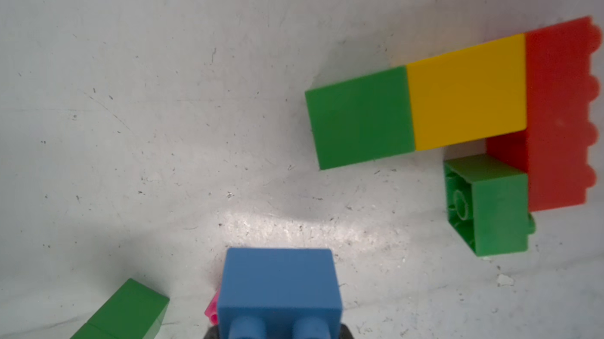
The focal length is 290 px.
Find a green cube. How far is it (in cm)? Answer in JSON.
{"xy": [360, 118], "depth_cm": 11.5}
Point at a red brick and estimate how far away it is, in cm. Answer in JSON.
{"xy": [556, 114], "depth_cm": 10.4}
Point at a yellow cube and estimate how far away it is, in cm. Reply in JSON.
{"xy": [468, 92], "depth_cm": 10.6}
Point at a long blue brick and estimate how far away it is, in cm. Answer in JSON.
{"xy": [280, 288], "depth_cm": 7.9}
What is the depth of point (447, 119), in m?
0.11
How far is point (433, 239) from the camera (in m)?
0.16
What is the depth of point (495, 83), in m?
0.10
